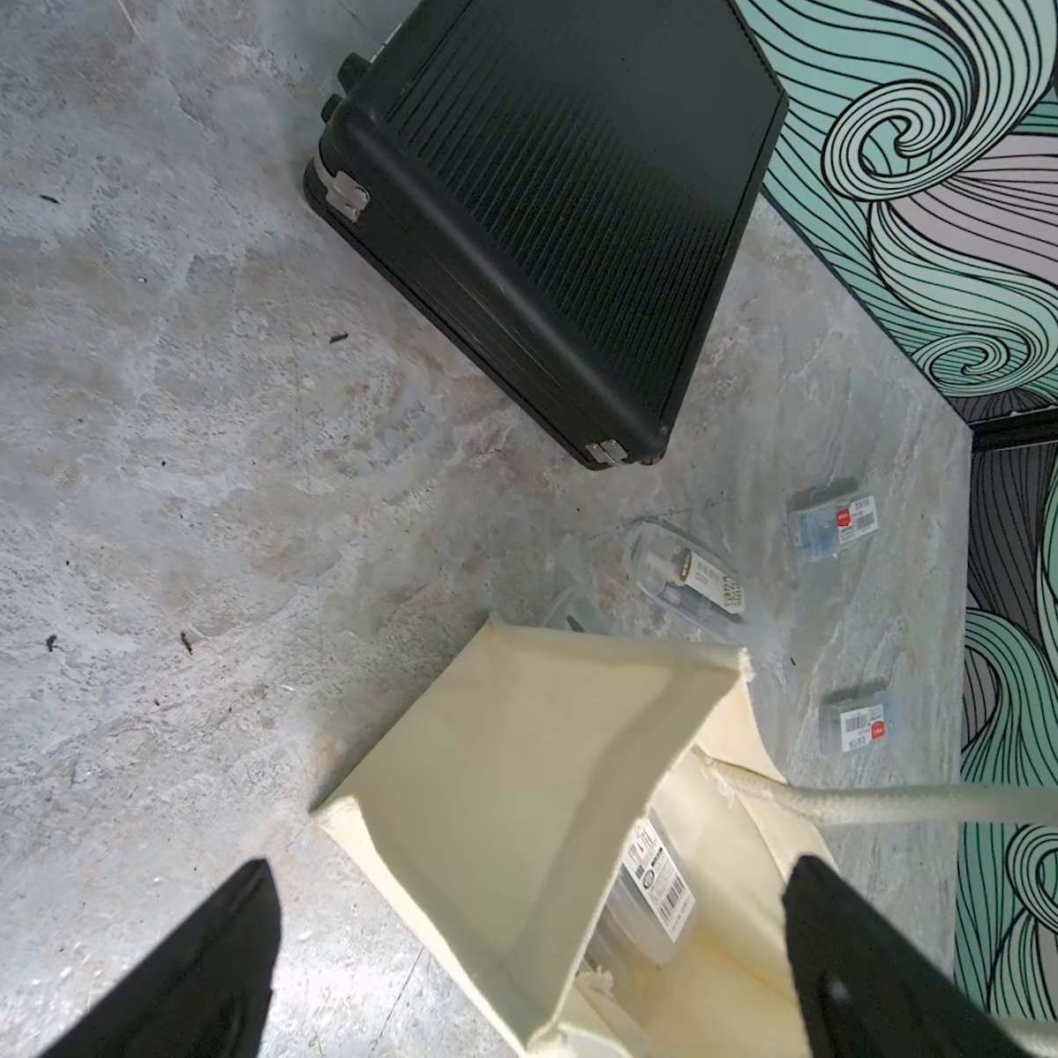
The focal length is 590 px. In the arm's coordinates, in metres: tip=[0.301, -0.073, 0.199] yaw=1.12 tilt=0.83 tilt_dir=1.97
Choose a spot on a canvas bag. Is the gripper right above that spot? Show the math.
Canvas bag: at (563, 729)
Where the gripper would land: (259, 715)
Gap right in the picture: about 0.083 m
Gap up in the picture: about 0.000 m
Picture right, in the arm's axes = (cos(yaw), sin(yaw)) = (cos(1.12), sin(1.12)) = (0.436, 0.900)
Picture up, in the arm's axes = (-sin(yaw), cos(yaw)) = (-0.900, 0.436)
Move = gap right * picture right + gap up * picture up = 0.083 * (0.436, 0.900) + 0.000 * (-0.900, 0.436) = (0.036, 0.075) m
Target = tip + move = (0.301, -0.073) + (0.036, 0.075) = (0.337, 0.002) m
Distance to move = sqrt(0.036^2 + 0.075^2) = 0.083 m
Lined up (within 0.02 m)? 0.083 >= 0.02, so no
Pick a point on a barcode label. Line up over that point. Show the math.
Barcode label: at (651, 868)
Where the gripper would land: (259, 715)
Gap right in the picture: about 0.172 m
Gap up in the picture: about -0.078 m
Picture right, in the arm's axes = (cos(yaw), sin(yaw)) = (cos(1.12), sin(1.12)) = (0.436, 0.900)
Picture up, in the arm's axes = (-sin(yaw), cos(yaw)) = (-0.900, 0.436)
Move = gap right * picture right + gap up * picture up = 0.172 * (0.436, 0.900) + (-0.078) * (-0.900, 0.436) = (0.145, 0.121) m
Target = tip + move = (0.301, -0.073) + (0.145, 0.121) = (0.446, 0.048) m
Distance to move = sqrt(0.145^2 + 0.121^2) = 0.189 m
Lined up to begin with (within 0.02 m)? 0.189 >= 0.02, so no
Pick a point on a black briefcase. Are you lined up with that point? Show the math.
Black briefcase: at (539, 162)
Where the gripper would land: (259, 715)
Gap right in the picture: about 0.099 m
Gap up in the picture: about 0.241 m
Picture right, in the arm's axes = (cos(yaw), sin(yaw)) = (cos(1.12), sin(1.12)) = (0.436, 0.900)
Picture up, in the arm's axes = (-sin(yaw), cos(yaw)) = (-0.900, 0.436)
Move = gap right * picture right + gap up * picture up = 0.099 * (0.436, 0.900) + 0.241 * (-0.900, 0.436) = (-0.174, 0.194) m
Target = tip + move = (0.301, -0.073) + (-0.174, 0.194) = (0.127, 0.121) m
Distance to move = sqrt((-0.174)^2 + 0.194^2) = 0.261 m
Lined up (within 0.02 m)? 0.261 >= 0.02, so no
